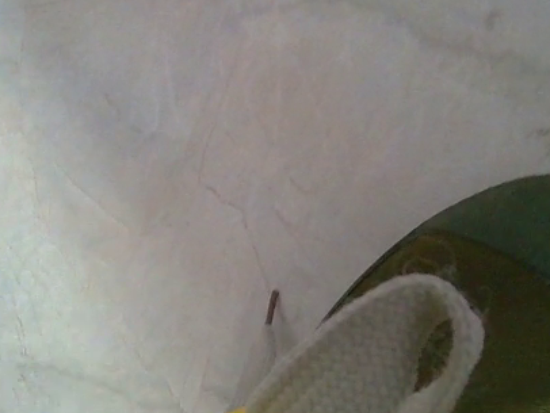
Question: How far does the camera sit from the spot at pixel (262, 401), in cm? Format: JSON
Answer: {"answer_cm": 6.1}

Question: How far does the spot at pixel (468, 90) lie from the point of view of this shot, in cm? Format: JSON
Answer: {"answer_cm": 22.7}

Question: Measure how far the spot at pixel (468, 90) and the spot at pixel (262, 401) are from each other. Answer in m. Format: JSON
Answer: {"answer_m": 0.199}

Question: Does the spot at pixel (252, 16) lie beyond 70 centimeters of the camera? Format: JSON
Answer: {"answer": false}

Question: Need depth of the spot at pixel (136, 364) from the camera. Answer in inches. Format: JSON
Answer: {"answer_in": 10.6}

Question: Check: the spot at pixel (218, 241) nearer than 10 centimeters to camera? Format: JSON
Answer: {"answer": false}

